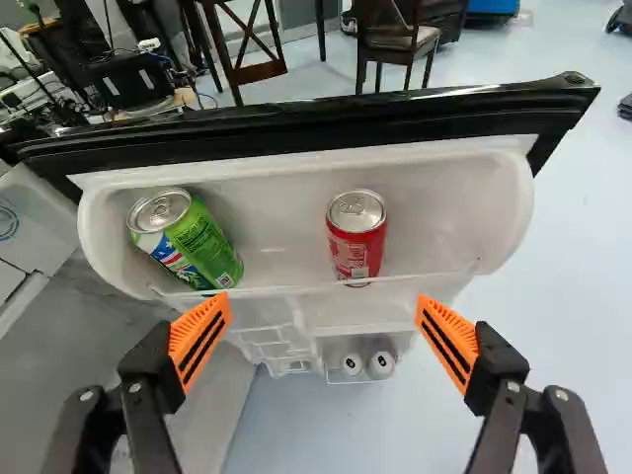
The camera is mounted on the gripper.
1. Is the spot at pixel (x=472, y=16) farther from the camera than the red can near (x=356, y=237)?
Yep.
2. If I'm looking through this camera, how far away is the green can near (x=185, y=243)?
Around 201 mm.
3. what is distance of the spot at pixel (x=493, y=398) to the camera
Around 99 mm.
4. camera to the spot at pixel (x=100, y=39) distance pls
Around 1586 mm.
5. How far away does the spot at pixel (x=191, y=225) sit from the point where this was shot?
Around 201 mm.
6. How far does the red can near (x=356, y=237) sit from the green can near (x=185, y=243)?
Around 146 mm.
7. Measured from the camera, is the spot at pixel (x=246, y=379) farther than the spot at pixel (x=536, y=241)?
Nope.
